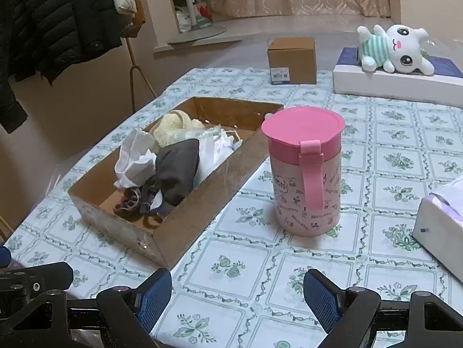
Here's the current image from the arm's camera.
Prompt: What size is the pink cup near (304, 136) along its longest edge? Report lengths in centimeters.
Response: 15.8 centimeters

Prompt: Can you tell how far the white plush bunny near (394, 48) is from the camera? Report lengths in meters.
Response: 0.565 meters

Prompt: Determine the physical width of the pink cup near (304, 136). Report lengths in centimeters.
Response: 7.8 centimeters

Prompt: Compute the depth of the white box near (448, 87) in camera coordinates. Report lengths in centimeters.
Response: 53.8 centimeters

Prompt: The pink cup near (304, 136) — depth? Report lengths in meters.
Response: 0.300 meters

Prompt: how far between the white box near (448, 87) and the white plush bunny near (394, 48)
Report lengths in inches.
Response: 6.1 inches

